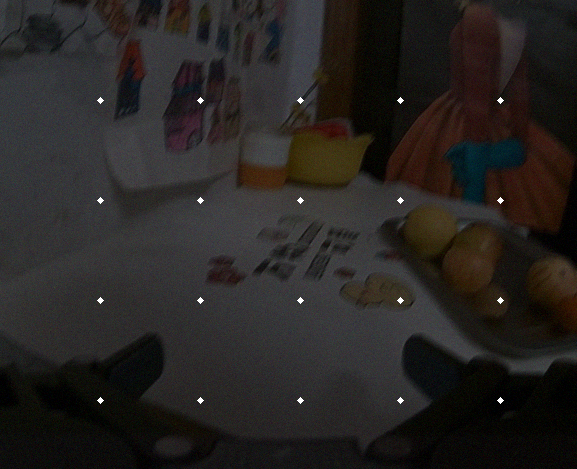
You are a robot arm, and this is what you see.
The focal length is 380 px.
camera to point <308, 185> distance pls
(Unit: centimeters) about 71.4 cm
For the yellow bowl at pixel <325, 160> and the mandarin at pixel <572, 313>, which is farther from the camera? the yellow bowl
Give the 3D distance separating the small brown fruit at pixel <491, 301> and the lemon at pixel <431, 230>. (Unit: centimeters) about 12.2 cm
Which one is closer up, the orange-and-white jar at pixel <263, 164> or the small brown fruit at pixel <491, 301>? the small brown fruit
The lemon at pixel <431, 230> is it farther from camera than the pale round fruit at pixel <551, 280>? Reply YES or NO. YES
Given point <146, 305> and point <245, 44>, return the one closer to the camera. point <146, 305>
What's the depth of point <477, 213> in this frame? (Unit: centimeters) about 66.6 cm
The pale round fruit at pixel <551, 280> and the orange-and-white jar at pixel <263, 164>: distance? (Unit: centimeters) about 45.7 cm
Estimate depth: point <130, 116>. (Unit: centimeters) about 34.6 cm
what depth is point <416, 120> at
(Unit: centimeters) about 98.6 cm
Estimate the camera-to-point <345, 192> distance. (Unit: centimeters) about 69.1 cm
